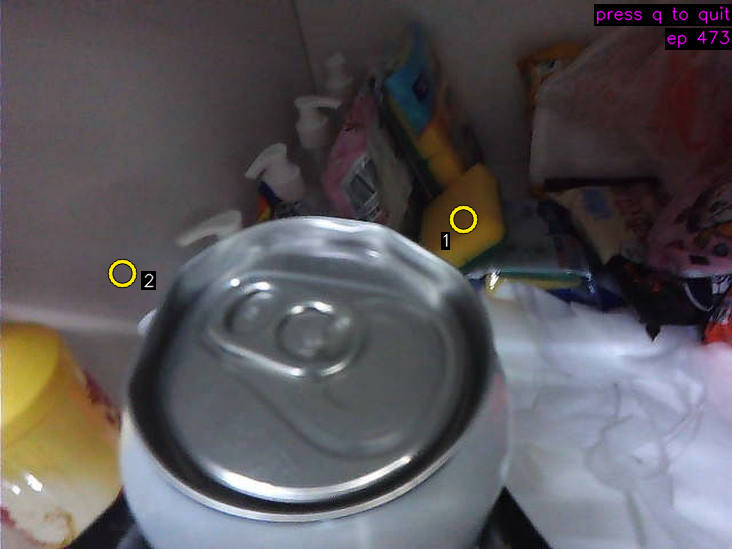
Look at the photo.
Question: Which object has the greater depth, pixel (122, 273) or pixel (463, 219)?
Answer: pixel (463, 219)

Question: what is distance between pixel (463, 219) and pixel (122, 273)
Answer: 27 cm

